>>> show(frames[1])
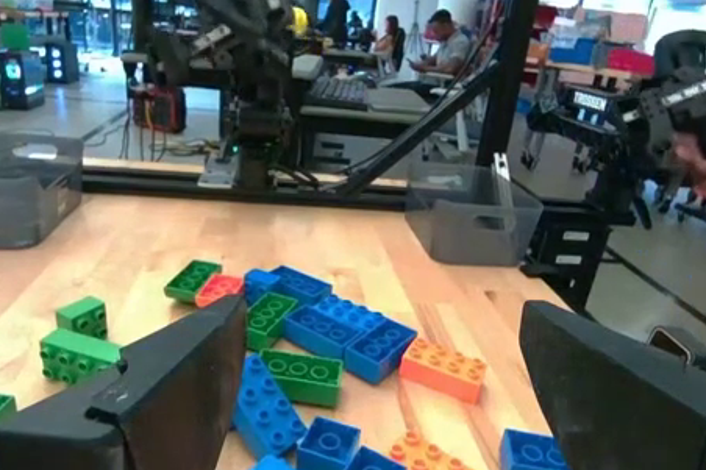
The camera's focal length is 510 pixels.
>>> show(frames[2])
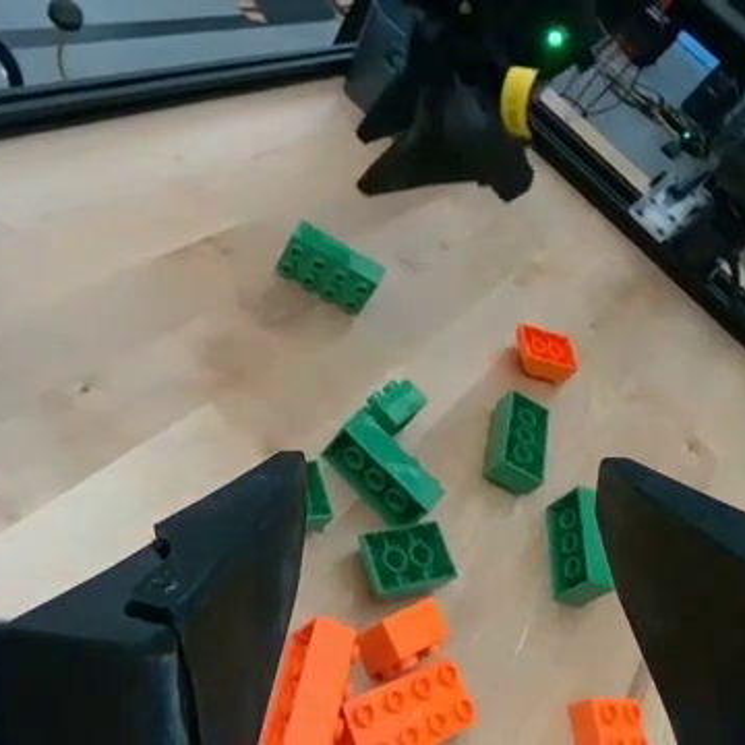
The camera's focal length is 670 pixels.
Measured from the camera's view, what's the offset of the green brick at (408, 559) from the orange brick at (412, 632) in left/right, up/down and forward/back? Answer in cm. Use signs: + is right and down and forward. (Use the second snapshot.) -0.1, -2.4, 3.7
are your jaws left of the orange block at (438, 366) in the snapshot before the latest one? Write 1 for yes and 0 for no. 1
